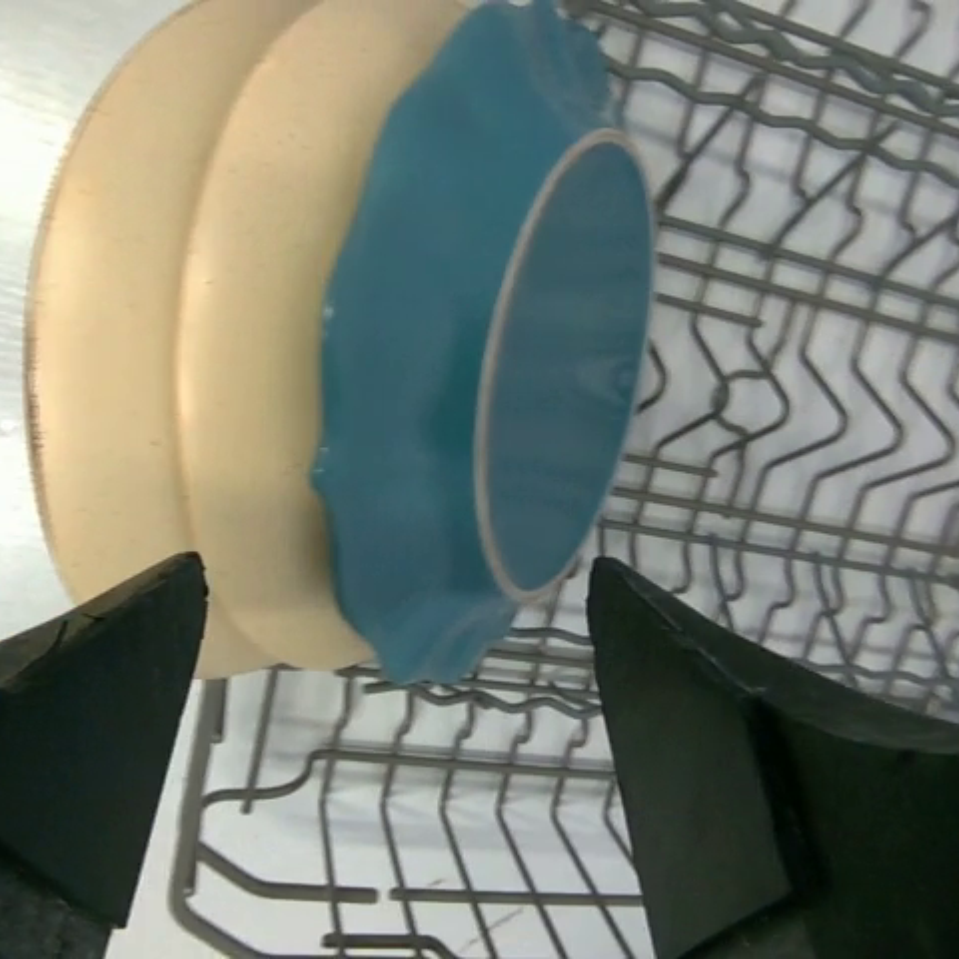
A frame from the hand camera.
Q: Which of the teal plate @ (x=482, y=348) and the dish rack @ (x=830, y=484) is closer to the fingertips?
A: The teal plate.
